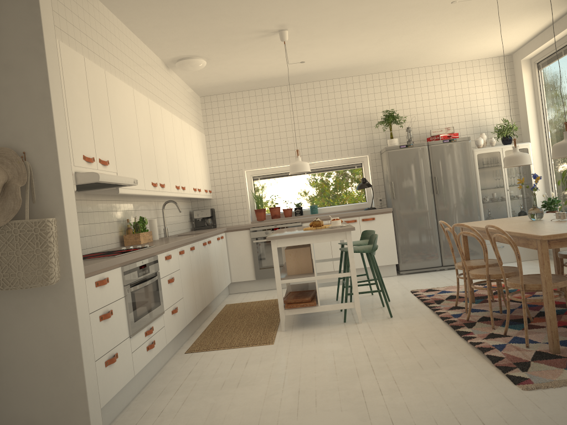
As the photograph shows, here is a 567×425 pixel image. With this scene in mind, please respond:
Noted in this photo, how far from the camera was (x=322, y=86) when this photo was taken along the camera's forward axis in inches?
284

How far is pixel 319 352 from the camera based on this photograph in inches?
145

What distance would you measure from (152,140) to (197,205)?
2.66 m

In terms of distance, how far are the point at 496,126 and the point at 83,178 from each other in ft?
18.7

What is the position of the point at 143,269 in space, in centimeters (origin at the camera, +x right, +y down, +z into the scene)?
(-98, 42, 343)

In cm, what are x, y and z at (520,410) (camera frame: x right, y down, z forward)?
(114, 97, 237)

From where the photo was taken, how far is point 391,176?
21.9ft

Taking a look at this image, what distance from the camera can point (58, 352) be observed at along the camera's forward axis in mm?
2366

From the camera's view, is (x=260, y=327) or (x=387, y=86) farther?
(x=387, y=86)

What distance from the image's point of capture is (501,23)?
18.4 ft

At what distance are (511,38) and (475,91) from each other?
981 millimetres

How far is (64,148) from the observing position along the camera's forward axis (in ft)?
7.96

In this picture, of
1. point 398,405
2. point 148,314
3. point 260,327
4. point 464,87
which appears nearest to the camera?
point 398,405

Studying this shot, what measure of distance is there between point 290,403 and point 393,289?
322 centimetres

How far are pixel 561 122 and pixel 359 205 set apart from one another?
2846 millimetres

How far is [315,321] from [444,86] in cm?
427

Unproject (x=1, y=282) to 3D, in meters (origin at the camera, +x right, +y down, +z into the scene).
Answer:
(-1.32, 0.35, 2.30)

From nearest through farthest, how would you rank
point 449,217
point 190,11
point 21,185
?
point 21,185
point 190,11
point 449,217

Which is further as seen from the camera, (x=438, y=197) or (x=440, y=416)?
(x=438, y=197)

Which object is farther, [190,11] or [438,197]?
[438,197]

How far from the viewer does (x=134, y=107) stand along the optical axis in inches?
172

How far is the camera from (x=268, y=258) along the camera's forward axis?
6.70 meters

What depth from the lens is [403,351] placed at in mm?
3475
